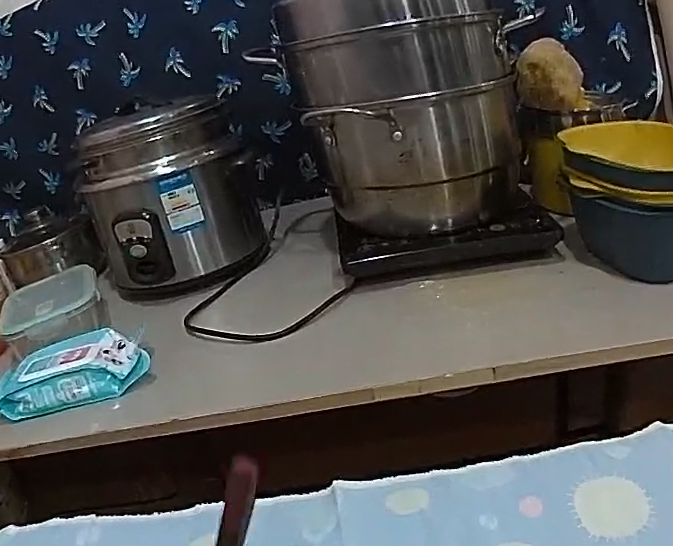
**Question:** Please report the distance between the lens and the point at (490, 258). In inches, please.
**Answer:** Approximately 30.5 inches.

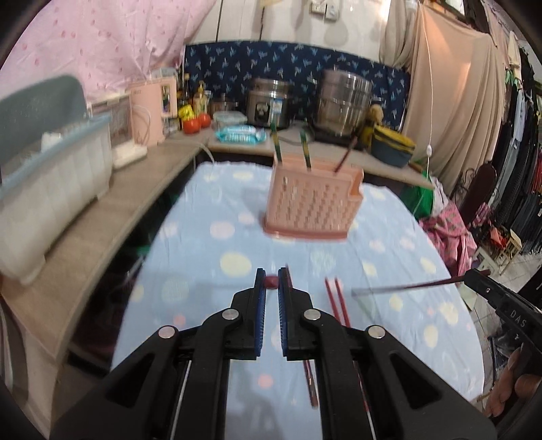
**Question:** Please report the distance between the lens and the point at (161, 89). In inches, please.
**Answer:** Approximately 21.5 inches.

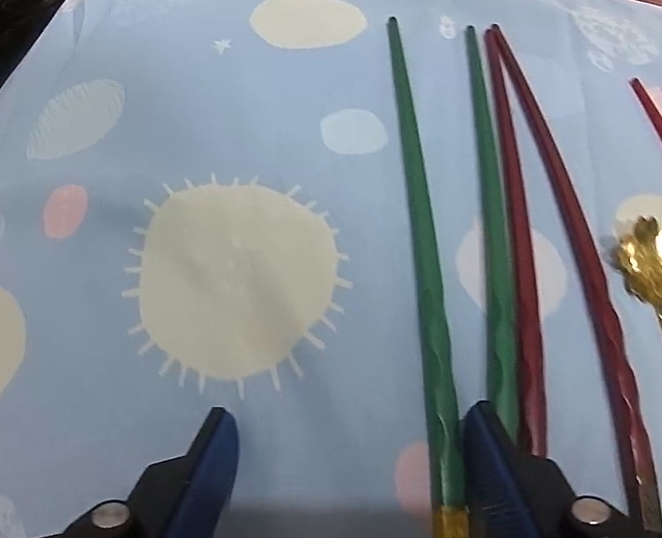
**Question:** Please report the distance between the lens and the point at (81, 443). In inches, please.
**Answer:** Approximately 4.7 inches.

